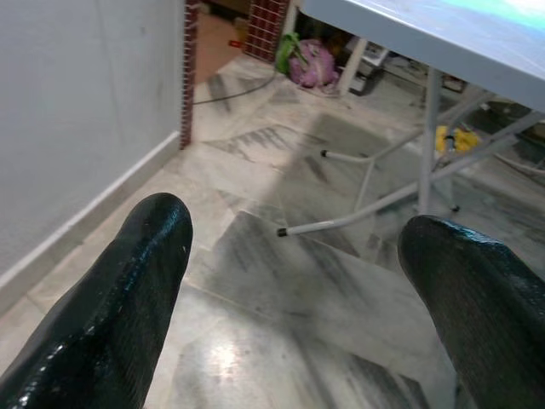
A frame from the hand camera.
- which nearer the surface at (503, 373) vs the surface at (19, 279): the surface at (503, 373)
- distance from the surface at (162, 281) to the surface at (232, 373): 83 cm
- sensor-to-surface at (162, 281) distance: 8 cm
